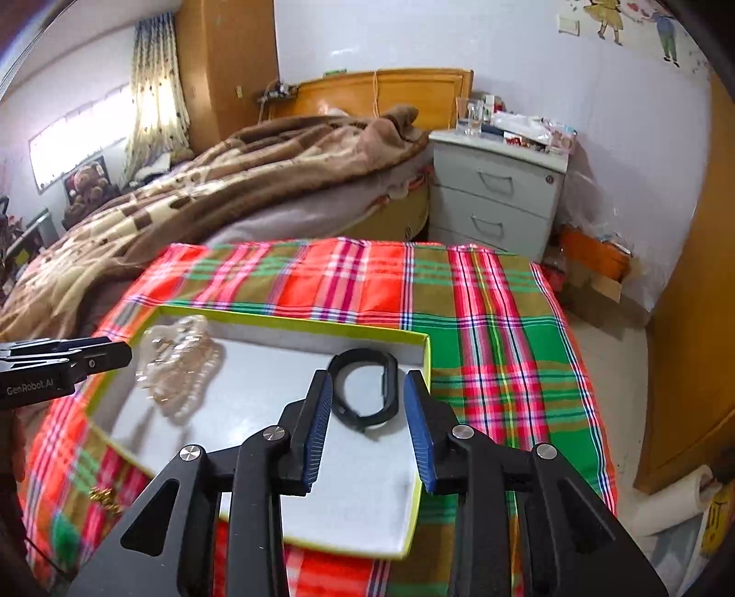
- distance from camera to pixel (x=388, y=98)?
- 106.1 cm.
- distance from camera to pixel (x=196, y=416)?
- 18.6 cm.
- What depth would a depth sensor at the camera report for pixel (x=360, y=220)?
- 70.3 cm.
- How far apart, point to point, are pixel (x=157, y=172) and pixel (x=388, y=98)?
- 183.6 cm.
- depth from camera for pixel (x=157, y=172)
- 159.2 cm.
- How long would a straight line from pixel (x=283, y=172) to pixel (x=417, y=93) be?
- 83.2 cm.
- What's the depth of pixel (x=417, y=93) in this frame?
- 95.9 cm.
